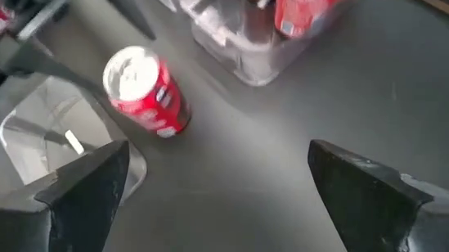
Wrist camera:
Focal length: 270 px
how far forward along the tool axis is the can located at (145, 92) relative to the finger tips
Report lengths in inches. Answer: 5.1 inches.
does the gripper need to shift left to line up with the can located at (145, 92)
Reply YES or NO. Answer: YES.
